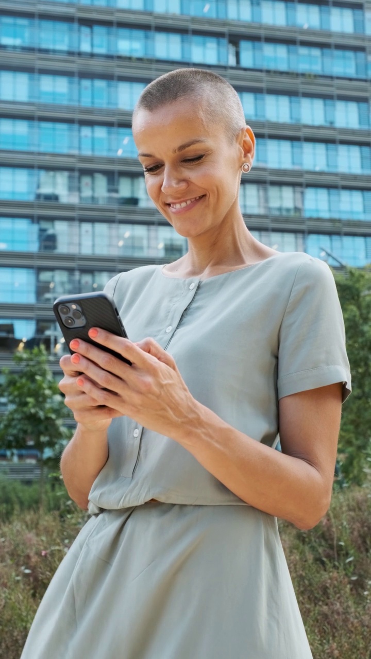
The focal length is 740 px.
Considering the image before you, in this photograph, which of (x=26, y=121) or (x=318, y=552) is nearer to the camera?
(x=318, y=552)

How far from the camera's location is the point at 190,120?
2.33 feet

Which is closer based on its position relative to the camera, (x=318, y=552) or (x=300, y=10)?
(x=318, y=552)

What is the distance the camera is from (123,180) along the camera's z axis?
15.4 m

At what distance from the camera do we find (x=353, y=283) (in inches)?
384

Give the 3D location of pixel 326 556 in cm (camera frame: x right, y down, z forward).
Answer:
(52, 84, 272)

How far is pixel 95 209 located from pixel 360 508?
1270 centimetres

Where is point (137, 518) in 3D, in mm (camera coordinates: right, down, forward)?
(-43, 167, 653)

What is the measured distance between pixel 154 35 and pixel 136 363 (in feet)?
56.4

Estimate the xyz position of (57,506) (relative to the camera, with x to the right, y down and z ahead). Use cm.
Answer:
(-111, 154, 644)

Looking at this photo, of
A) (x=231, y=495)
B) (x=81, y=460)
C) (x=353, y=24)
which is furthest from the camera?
(x=353, y=24)

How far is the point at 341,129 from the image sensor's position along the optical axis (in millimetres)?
17062

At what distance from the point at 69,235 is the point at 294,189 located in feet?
16.9

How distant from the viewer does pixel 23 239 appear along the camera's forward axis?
1451 cm

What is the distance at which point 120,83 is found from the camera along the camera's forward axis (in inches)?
627

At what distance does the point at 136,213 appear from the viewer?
15.2 metres

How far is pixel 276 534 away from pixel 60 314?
0.27 metres

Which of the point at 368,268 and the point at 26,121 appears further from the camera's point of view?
the point at 26,121

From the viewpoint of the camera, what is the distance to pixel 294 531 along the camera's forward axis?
289cm

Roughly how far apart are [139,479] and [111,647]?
142 millimetres

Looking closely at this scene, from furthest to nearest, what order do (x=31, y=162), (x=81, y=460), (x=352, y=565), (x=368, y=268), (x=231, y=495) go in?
(x=31, y=162), (x=368, y=268), (x=352, y=565), (x=81, y=460), (x=231, y=495)

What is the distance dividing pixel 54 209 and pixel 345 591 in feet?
43.7

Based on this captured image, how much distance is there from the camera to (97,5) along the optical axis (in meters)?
16.1
